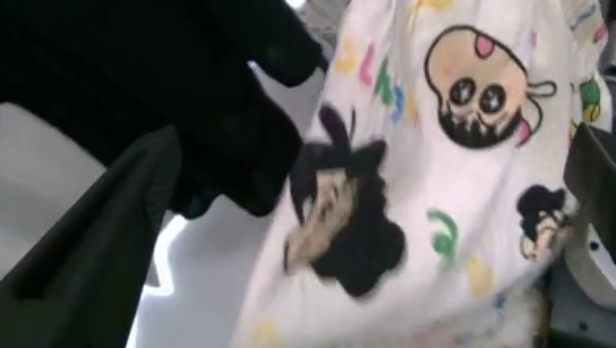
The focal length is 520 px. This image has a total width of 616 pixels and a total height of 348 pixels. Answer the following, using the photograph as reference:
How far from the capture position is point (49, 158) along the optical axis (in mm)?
1273

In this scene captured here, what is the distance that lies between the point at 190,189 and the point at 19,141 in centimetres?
54.1

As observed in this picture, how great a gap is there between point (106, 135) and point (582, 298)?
0.658 metres

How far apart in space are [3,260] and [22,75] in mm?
723

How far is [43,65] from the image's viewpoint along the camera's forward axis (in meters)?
0.651

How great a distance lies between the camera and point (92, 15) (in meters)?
0.593

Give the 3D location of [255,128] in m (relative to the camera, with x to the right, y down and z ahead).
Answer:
(-0.083, -0.071, 0.814)

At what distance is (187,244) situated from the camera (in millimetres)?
1470

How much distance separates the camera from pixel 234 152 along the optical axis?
847 millimetres

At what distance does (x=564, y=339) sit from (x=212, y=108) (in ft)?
1.775

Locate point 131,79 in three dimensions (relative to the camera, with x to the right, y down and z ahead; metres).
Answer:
(-0.232, -0.124, 0.684)

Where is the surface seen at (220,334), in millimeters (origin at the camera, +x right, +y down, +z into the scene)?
(-220, 402, 1321)

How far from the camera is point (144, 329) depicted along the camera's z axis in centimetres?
139.3

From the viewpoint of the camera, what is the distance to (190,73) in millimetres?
693

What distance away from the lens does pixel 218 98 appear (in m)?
0.741

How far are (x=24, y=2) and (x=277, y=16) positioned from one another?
27.9 cm

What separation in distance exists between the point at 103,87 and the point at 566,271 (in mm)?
590

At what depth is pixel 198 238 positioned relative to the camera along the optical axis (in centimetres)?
146.9
